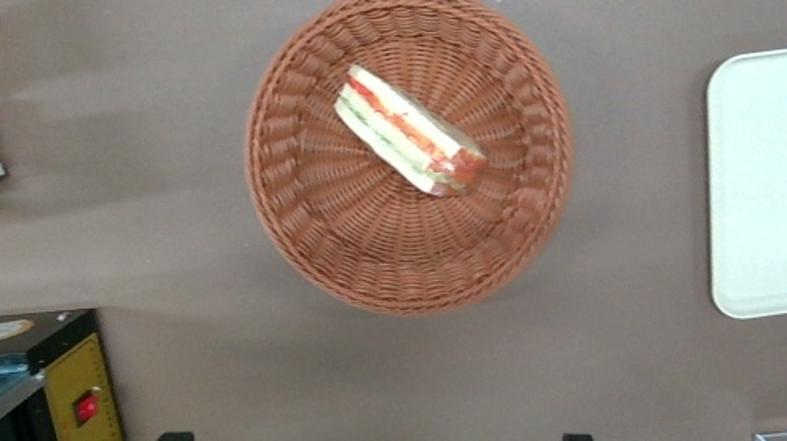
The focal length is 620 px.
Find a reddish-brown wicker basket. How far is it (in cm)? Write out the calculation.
Location: (391, 248)
Opposite edges: (336, 296), (481, 6)
Apparent size = √((481 - 336)² + (296 - 6)²) = 324 px
Physical size ≈ 29.2 cm
Distance = focal length × physical size / apparent size = 620 × 29.2 / 324 = 55.9 cm
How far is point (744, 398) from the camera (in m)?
0.674
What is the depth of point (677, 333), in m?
0.656
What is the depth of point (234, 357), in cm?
66.4
